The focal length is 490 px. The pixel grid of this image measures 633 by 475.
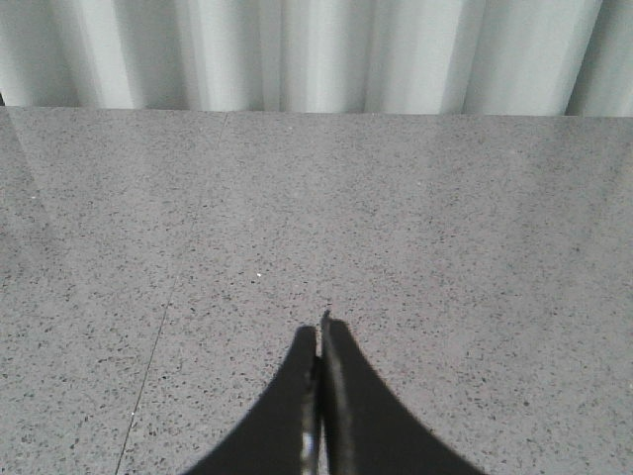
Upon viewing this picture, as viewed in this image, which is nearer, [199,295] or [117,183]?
[199,295]

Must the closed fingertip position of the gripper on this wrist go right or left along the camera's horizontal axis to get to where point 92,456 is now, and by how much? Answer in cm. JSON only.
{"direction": "left", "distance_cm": 12.4}

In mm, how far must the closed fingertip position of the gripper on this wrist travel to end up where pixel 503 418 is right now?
226

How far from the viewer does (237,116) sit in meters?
0.613

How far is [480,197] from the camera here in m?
0.483

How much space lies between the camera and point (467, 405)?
0.985 ft

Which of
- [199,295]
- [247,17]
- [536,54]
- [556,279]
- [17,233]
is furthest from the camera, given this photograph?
[536,54]

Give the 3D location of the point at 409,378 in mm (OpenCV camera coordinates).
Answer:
(62, 98, 314)

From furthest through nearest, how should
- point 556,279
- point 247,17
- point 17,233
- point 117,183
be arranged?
point 247,17 → point 117,183 → point 17,233 → point 556,279

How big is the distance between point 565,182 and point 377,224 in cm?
21.8

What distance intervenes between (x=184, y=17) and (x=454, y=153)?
353 mm

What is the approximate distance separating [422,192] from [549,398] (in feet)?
0.761

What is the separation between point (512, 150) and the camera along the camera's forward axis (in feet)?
1.844

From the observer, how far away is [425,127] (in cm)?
60.5

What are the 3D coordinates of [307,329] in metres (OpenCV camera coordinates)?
(-0.001, 0.023, 0.109)

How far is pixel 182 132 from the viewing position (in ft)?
1.883

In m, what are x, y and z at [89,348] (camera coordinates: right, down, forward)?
(-0.148, 0.081, 0.326)

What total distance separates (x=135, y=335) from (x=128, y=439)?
7.6cm

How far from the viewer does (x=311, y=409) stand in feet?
0.261

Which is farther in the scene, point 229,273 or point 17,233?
point 17,233

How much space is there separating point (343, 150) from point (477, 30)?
232 mm

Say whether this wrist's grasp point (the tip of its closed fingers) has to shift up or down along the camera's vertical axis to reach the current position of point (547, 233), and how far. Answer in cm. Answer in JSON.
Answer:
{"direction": "up", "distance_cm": 2.6}

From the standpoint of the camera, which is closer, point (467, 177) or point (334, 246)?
point (334, 246)

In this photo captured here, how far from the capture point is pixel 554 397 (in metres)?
0.306

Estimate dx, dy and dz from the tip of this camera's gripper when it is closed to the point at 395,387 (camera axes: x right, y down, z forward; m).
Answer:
(0.049, 0.070, 0.192)

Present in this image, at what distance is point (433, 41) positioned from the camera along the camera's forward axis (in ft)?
1.921

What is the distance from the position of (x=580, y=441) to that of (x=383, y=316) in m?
0.139
